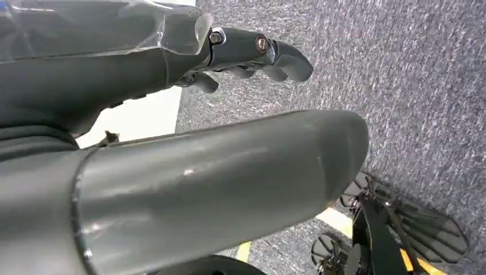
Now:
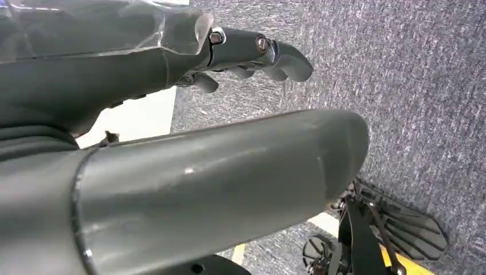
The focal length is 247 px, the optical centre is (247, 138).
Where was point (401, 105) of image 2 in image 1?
[422, 100]
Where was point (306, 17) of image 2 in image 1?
[321, 6]
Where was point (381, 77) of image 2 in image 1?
[400, 71]
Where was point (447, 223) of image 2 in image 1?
[468, 225]
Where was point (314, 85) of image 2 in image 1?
[328, 78]
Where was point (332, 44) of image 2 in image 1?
[348, 35]
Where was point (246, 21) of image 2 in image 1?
[257, 11]
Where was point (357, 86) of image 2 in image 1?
[374, 80]
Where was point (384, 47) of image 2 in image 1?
[405, 38]
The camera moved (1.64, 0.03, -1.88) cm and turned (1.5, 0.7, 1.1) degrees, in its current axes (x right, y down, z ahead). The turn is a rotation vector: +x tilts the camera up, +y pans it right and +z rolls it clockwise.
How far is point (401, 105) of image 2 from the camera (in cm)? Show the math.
In image 1: (422, 100)
Lens distortion: small
Without the rotation = (422, 100) rotated by (-1.5, -0.7, -1.1) degrees = (416, 104)
Shift in x = 416 - 401 = 15 px
Pixels from centre = 416 - 247 = 169 px
Depth = (focal length * move right - pixels from centre * move ahead) / shift = (247 * 1.64 - 169 * (-1.88)) / 15 = (405.08 - (-317.72)) / 15 = 722.8 / 15 = 48.2 cm
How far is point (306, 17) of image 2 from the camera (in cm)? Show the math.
In image 1: (321, 6)
Lens distortion: small
Without the rotation = (321, 6) rotated by (-1.5, -0.7, -1.1) degrees = (314, 13)
Shift in x = 314 - 306 = 8 px, too small to triangulate
Depth by eye: about 62.3 cm
